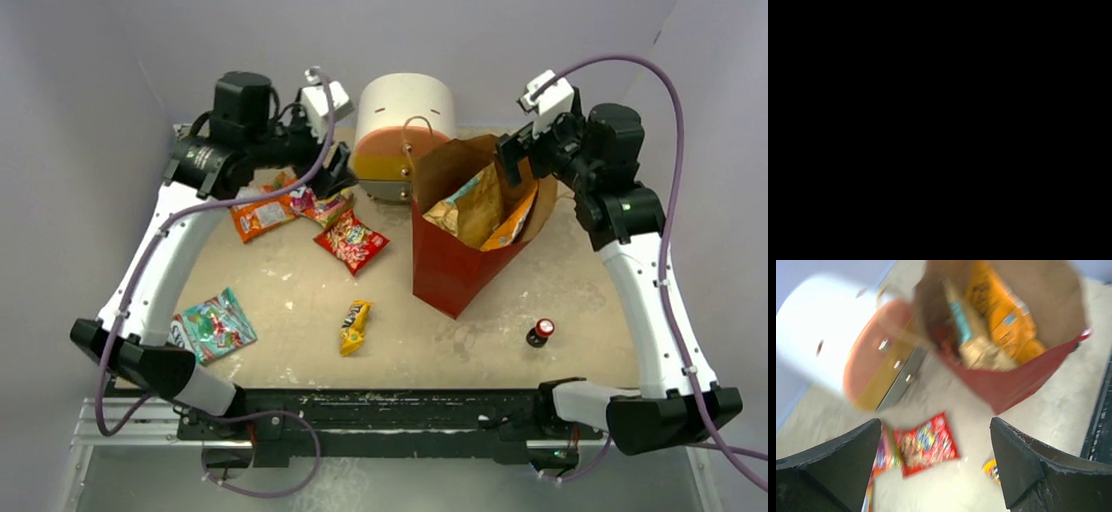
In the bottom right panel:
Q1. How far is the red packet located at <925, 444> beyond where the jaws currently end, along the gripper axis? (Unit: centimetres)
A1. About 13.6 centimetres.

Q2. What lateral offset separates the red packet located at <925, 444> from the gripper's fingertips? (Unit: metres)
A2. Left by 0.038 metres.

